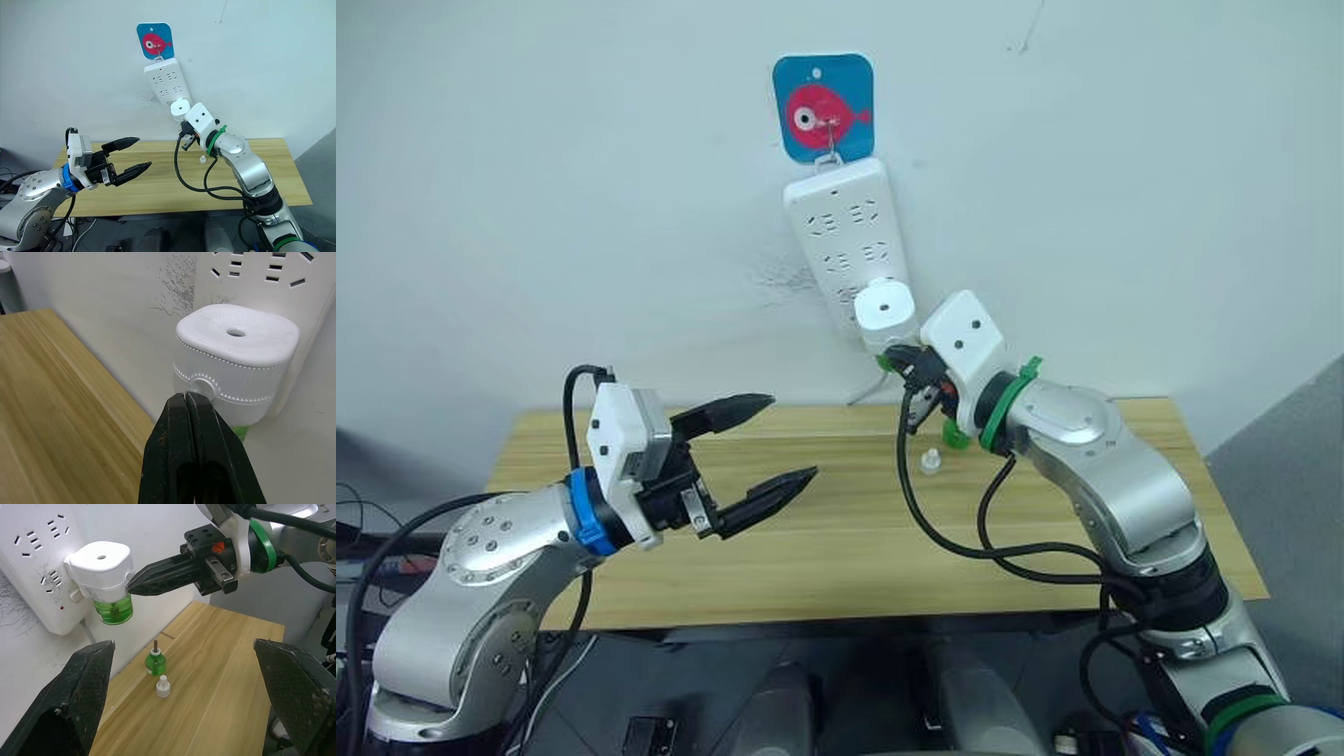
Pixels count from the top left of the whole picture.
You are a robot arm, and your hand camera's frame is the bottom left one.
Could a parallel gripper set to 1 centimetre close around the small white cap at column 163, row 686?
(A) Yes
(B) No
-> (B)
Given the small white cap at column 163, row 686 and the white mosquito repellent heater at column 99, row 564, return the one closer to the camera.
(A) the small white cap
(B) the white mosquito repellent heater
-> (B)
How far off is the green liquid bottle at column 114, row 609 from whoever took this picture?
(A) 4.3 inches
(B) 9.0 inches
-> (B)
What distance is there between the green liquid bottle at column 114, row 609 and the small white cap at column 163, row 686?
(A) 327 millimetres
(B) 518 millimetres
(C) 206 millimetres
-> (C)
